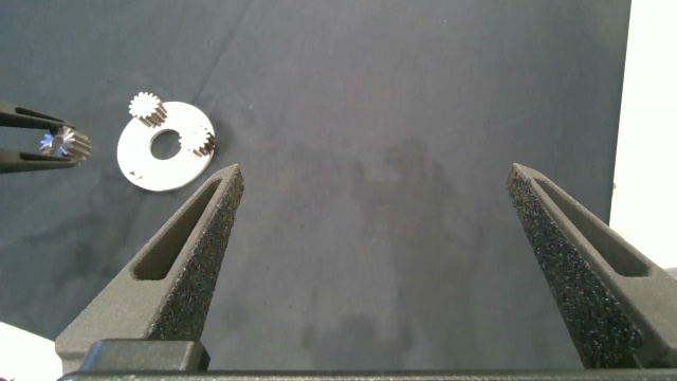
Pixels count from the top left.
Distance of the surface at (345, 171) from the lens?
(A) 2501 mm
(B) 1447 mm
(C) 837 mm
(D) 484 mm
D
If you stretched a string from the surface at (59, 89) straight to the disc at pixel (148, 169), how long would it be?
(A) 436 mm
(B) 159 mm
(C) 311 mm
(D) 222 mm
D
What is the direct line distance between the surface at (332, 355) and the surface at (345, 171)?
(A) 151 mm
(B) 236 mm
(C) 370 mm
B
